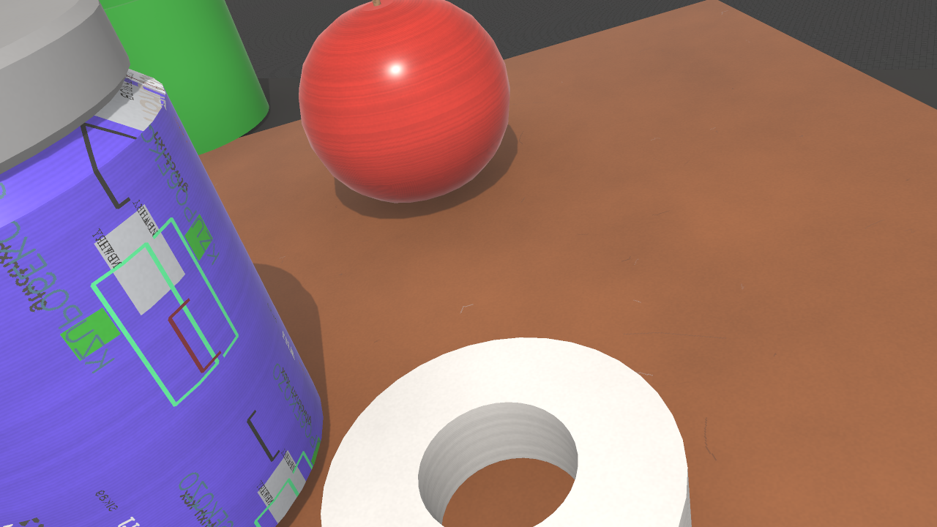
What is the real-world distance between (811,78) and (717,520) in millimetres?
202

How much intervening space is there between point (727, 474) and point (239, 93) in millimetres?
301

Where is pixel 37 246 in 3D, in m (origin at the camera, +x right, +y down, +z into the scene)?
(-0.064, -0.003, 0.104)

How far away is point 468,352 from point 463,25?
0.120 metres

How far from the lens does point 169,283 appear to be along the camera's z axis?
0.124 meters

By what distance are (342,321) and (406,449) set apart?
7.9 centimetres

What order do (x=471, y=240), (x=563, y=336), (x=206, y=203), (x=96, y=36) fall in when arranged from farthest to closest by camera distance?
(x=471, y=240) → (x=563, y=336) → (x=206, y=203) → (x=96, y=36)

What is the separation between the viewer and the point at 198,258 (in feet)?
0.429

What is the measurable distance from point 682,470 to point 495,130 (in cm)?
14.5

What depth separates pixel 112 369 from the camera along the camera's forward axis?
118mm

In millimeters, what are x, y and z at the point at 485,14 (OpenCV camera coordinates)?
(78, -1129, 3187)

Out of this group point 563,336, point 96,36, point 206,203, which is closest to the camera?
point 96,36

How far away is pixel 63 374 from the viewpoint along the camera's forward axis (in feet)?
0.369

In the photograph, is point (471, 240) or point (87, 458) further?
point (471, 240)

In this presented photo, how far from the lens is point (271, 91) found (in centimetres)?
41.6

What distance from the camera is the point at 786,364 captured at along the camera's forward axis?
16.6 centimetres

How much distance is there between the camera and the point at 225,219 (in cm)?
14.7

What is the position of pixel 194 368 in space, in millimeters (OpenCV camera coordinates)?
(-51, 19, 130)

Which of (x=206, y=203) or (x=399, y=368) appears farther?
(x=399, y=368)

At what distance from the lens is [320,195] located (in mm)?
289

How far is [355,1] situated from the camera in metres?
3.900

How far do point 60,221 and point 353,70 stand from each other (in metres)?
0.130

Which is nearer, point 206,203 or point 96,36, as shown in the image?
point 96,36
